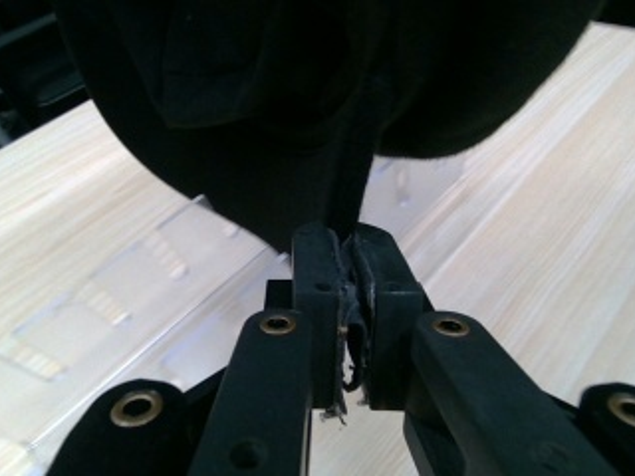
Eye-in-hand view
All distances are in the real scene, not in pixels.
Operator: Let me check the distance from point [626, 165] to point [78, 248]. Tell me briefly.
Robot: 38.9 cm or so.
Operator: What's the distance to point [237, 371] from the camera position? Tell me briefly.
Robot: Point [237, 371] sits about 6.2 cm away.
Operator: Point [78, 248] is how far from the camera? Tell me briefly.
Robot: About 31.1 cm.
Operator: Order point [86, 314] and point [84, 229] by distance to the camera: which is closest? Tell me briefly.
Robot: I'd say point [86, 314].
Operator: Let me know the depth of point [626, 165]. Tell me briefly.
Robot: The camera is 29.5 cm from point [626, 165].
Operator: How far is point [157, 296] from me, looking through this camera? Tell me briefly.
Robot: I'd say 23.2 cm.
Operator: Judging from the image, how far is point [86, 314] from point [84, 229]? Tell me briefly.
Robot: I get 14.5 cm.
Operator: How far off is point [590, 90] from whoever took this picture? Tell me briefly.
Robot: Roughly 35.5 cm from the viewpoint.
